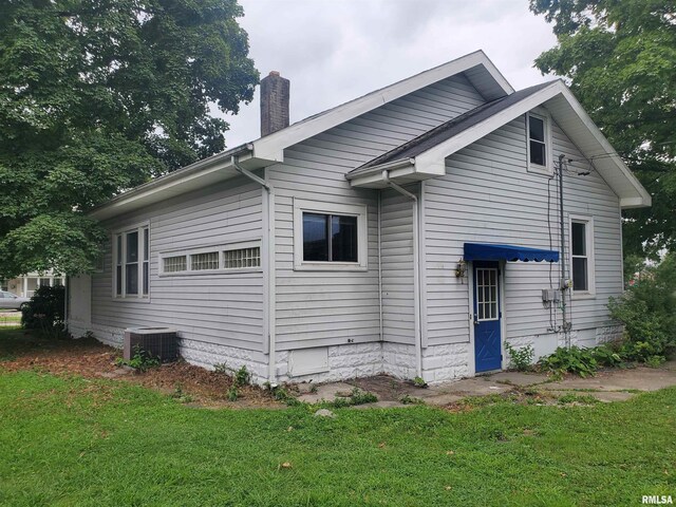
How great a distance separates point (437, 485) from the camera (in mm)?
4000

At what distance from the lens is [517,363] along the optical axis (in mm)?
9523

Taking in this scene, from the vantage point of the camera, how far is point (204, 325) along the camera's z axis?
9.29 m

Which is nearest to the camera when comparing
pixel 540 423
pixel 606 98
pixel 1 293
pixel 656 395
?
pixel 540 423

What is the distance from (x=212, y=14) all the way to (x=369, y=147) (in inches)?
421

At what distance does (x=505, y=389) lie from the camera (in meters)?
7.91

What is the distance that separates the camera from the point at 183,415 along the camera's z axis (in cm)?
615

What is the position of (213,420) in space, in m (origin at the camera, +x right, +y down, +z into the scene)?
(-1.48, 2.00, 5.92)

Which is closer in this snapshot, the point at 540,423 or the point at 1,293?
the point at 540,423

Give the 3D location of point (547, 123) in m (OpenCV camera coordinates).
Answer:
(4.53, -2.82, 10.70)

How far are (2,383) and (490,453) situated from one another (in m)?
7.82

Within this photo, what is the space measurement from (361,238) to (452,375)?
2.83m

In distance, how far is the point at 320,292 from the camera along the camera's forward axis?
322 inches

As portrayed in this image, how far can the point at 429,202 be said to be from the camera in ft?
27.5

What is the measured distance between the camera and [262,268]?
306 inches

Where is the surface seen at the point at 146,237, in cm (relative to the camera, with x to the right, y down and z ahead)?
(-452, -39, 1168)

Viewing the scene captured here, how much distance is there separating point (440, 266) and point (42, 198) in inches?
356

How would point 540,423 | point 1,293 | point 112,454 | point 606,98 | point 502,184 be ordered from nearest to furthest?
point 112,454
point 540,423
point 502,184
point 606,98
point 1,293

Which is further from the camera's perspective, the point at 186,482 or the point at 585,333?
the point at 585,333

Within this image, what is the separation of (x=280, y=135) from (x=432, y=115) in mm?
3990

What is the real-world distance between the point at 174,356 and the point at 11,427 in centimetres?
424

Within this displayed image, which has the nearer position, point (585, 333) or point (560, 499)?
point (560, 499)

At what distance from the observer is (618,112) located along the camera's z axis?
13055mm
